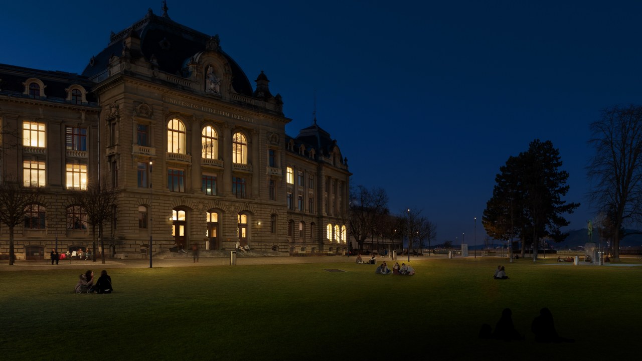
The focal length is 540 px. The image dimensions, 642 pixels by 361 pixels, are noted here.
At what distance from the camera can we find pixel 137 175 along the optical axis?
6244cm

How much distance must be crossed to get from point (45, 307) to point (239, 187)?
56743 mm

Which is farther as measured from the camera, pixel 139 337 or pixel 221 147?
pixel 221 147

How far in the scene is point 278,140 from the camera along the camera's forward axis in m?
79.9

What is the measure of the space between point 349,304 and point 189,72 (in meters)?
54.7

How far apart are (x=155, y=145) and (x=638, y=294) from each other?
52.6 meters

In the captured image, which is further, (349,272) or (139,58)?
(139,58)

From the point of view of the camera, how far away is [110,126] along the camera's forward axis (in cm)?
6356

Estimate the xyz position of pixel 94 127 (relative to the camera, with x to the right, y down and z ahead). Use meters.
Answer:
(-27.35, -6.38, 64.81)

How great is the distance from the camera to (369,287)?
28.4m

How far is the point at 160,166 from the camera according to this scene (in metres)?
64.4

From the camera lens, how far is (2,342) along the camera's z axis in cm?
1309

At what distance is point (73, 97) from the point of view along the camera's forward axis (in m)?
63.7

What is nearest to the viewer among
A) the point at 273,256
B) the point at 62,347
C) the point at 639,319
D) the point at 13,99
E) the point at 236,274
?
the point at 62,347

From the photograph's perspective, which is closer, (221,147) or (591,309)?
(591,309)

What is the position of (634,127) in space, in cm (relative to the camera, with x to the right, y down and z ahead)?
(3497, -595, 5994)

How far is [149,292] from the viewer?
24.7 metres

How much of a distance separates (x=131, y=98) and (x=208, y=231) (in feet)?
66.1

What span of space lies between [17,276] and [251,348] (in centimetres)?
2802

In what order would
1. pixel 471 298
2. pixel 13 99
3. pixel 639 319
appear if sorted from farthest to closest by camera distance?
1. pixel 13 99
2. pixel 471 298
3. pixel 639 319

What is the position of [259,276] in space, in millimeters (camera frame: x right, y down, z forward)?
(-4121, 6391, 35781)

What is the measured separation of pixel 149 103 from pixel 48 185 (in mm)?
14519

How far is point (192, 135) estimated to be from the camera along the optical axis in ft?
226
